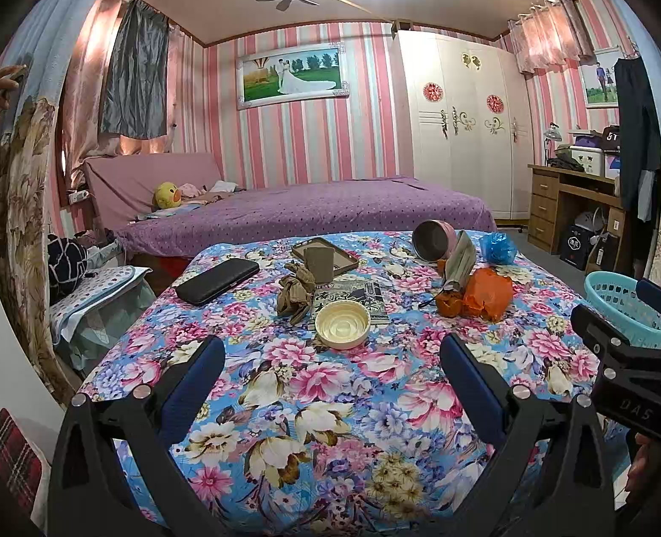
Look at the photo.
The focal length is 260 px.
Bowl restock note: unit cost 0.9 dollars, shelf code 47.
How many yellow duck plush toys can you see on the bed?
There is one yellow duck plush toy.

Need to know if the cream bowl located at (x=342, y=325) is further from the camera than the black wallet located at (x=218, y=280).
No.

When you look at this picture and think about how far things are from the camera, which would you say is nearer, the wardrobe located at (x=462, y=121) or the orange plastic bag located at (x=486, y=293)?
I'd say the orange plastic bag.

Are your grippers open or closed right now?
They are open.

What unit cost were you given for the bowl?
0.9 dollars

does pixel (x=332, y=118) exceed 1200 mm in distance from the camera
Yes.

Of the crumpled blue plastic bag located at (x=497, y=246) and the crumpled brown wad located at (x=295, y=293), which one is farther from the camera?
Looks like the crumpled blue plastic bag.

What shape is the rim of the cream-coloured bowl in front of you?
The rim of the bowl is round.

